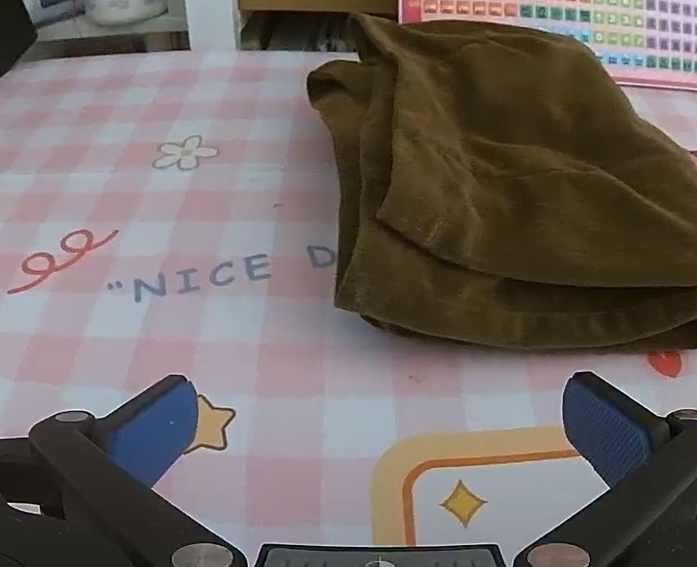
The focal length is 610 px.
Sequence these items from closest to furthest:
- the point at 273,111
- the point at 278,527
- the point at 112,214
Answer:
the point at 278,527 → the point at 112,214 → the point at 273,111

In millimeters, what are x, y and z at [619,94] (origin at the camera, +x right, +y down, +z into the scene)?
(140, -96, 283)

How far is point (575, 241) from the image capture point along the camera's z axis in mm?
222

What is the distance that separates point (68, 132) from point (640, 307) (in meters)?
0.358

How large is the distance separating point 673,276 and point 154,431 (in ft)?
0.637

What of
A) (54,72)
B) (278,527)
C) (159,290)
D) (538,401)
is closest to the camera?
(278,527)

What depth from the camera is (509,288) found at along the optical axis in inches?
8.94

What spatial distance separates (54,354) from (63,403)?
2.8 cm

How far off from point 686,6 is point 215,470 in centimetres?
47.9

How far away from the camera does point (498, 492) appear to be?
19.7 cm

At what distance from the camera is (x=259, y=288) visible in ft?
0.884

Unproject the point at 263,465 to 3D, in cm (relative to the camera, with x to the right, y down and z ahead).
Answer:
(-3.0, 6.4, 20.6)

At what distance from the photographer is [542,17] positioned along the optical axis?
0.408 m

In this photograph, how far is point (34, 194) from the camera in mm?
321

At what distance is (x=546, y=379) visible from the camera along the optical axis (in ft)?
0.759

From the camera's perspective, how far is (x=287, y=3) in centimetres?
45.4

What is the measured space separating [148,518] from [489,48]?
0.999ft

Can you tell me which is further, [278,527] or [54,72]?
[54,72]

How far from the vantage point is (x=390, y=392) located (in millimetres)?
230

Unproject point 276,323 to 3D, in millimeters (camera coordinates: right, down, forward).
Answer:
(-30, 17, 254)

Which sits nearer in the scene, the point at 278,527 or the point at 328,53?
the point at 278,527

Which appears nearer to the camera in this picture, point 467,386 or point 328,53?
point 467,386

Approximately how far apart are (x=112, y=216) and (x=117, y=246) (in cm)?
2.6
